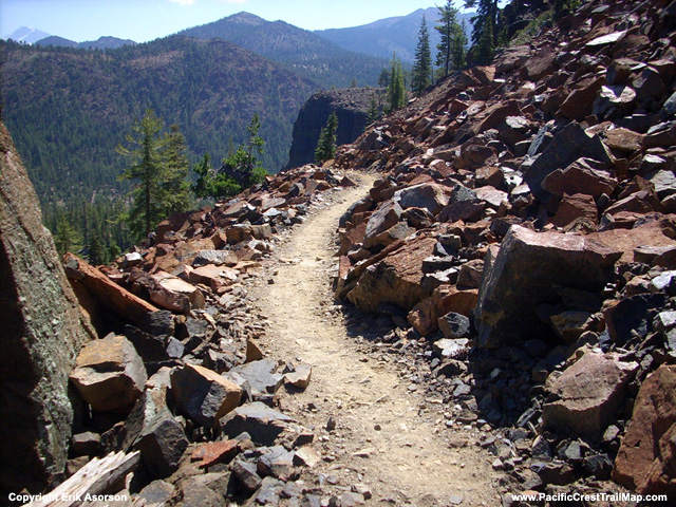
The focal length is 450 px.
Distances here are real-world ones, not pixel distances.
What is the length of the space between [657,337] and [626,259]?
1.75 m

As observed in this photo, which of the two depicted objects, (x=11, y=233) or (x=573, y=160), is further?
(x=573, y=160)

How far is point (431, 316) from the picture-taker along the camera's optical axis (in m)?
8.01

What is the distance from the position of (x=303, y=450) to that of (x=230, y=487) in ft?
3.25

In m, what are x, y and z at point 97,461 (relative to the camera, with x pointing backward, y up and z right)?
(-4.84, -2.21, -2.56)

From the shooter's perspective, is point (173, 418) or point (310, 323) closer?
point (173, 418)

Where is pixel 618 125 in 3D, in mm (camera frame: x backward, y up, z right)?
(-11055, 3124, 6828)

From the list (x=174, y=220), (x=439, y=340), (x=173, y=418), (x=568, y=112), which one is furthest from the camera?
(x=174, y=220)

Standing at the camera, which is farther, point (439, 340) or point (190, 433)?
point (439, 340)

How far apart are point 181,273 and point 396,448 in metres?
7.07

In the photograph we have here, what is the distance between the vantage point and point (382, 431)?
5891mm

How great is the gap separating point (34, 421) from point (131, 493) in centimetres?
122

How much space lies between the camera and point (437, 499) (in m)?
4.61

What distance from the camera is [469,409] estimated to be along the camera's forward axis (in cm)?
596

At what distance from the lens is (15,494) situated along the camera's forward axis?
174 inches

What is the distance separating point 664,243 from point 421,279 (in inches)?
151

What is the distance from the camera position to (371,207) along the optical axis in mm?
15250

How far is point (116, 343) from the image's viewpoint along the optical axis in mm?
5957

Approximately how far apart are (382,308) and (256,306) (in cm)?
290

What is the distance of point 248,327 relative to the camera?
29.2 feet

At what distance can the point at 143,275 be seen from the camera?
25.3 ft

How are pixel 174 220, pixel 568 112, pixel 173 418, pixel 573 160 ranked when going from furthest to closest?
pixel 174 220 → pixel 568 112 → pixel 573 160 → pixel 173 418

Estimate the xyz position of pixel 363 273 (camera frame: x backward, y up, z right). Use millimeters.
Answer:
(-9664, -416, 551)
